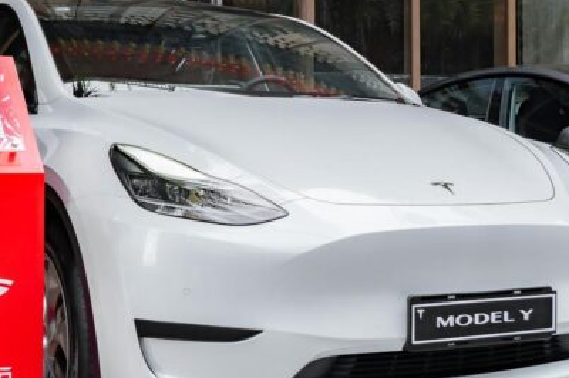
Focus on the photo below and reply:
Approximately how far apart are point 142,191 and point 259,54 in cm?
153

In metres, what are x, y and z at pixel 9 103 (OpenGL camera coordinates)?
(-0.84, 0.26, -3.25)

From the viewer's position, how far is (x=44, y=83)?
12.8 feet

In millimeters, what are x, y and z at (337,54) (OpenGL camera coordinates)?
(236, 596, -4790)

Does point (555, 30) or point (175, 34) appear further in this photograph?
point (555, 30)

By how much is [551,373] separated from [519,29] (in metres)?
7.83

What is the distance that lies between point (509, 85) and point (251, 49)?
2604 millimetres

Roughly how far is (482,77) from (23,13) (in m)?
3.40

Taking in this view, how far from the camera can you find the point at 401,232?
9.96 ft

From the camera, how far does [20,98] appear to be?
330 centimetres

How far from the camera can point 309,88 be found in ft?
14.2

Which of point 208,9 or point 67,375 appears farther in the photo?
point 208,9

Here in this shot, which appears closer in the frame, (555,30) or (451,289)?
(451,289)

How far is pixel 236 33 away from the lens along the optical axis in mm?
4573

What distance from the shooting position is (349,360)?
302 centimetres

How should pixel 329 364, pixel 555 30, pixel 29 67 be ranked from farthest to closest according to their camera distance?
pixel 555 30
pixel 29 67
pixel 329 364

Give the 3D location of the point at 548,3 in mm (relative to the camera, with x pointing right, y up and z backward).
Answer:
(2650, 1868, -10935)

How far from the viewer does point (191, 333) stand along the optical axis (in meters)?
2.95

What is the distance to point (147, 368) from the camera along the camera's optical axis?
2980 mm

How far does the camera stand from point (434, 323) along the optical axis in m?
3.07

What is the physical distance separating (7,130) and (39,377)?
0.74m

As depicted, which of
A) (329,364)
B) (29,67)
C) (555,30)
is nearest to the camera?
(329,364)

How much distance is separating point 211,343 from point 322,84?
175 centimetres
